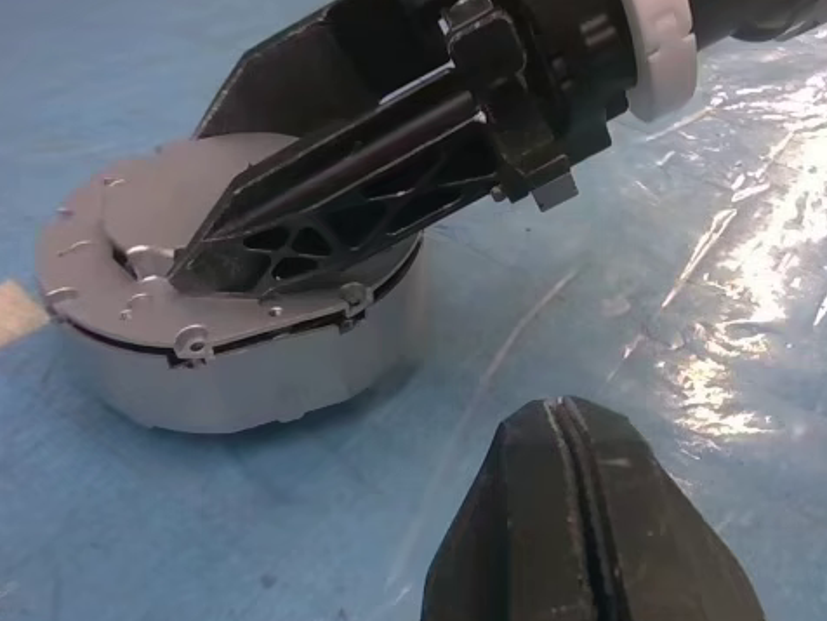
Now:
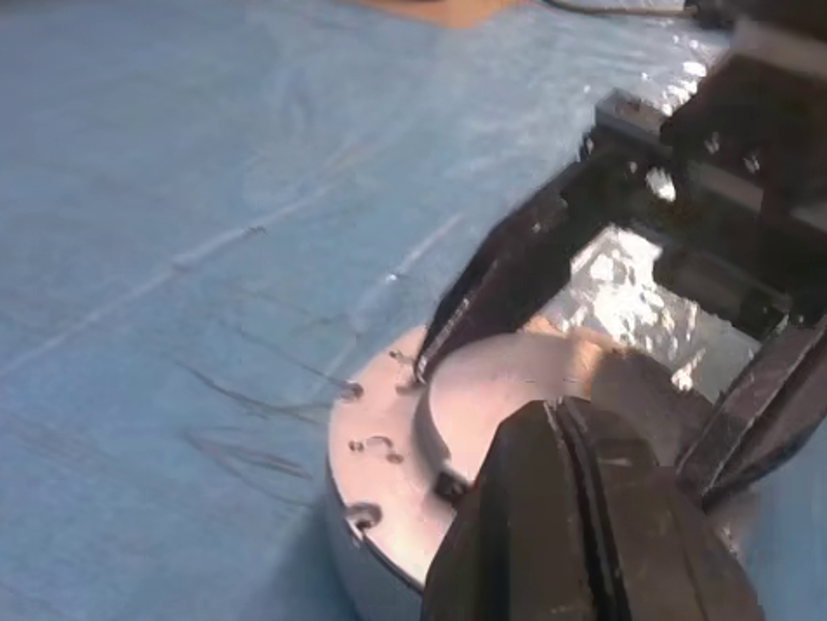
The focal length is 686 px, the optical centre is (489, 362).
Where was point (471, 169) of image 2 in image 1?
hidden
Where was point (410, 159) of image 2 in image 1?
hidden
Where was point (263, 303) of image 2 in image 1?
hidden
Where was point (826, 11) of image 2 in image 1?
out of view
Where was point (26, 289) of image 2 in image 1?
hidden
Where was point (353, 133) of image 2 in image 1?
hidden
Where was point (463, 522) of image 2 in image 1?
on the gripper
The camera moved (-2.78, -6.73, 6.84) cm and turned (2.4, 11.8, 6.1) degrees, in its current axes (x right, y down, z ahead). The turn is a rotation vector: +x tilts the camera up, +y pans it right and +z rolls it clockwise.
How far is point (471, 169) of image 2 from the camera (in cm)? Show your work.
Same point in image 1: hidden, so can't triangulate
Depth by eye ≈ 33.4 cm
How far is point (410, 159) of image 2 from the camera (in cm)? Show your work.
Same point in image 1: hidden, so can't triangulate
Depth by eye ≈ 33.4 cm
